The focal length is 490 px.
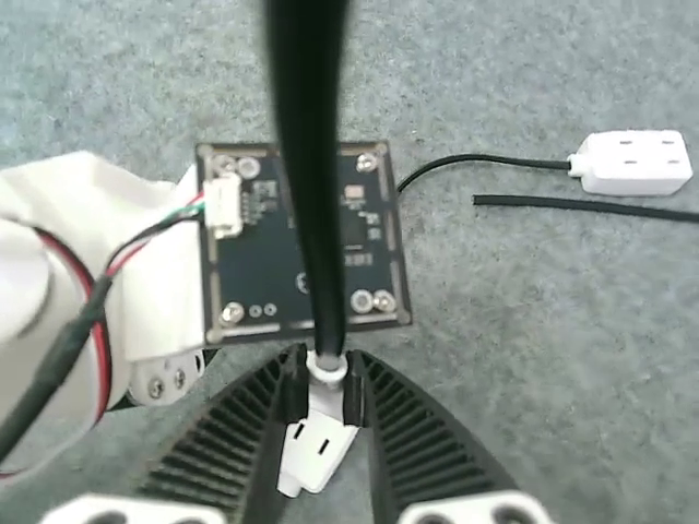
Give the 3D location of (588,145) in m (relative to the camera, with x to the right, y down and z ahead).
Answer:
(0.116, -0.059, 0.251)

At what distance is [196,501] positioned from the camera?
0.248 ft

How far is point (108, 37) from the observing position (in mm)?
280

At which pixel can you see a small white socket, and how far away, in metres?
[315,441], 0.202 metres

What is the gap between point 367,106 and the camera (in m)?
0.271

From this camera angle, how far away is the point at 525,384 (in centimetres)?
22.8

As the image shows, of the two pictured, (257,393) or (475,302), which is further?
(475,302)

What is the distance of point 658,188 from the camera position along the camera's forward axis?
0.253 m

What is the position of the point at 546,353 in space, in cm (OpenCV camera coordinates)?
(8.8, 4.3, 23.3)

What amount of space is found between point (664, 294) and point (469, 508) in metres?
0.218

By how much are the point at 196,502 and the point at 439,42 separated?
276 mm

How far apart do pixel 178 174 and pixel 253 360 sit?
10.5 cm

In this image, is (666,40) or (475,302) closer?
(475,302)

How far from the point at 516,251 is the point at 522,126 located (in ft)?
0.241

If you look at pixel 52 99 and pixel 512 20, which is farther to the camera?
pixel 512 20

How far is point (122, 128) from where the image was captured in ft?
0.863

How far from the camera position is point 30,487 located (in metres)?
0.210

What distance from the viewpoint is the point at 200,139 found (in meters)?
0.262
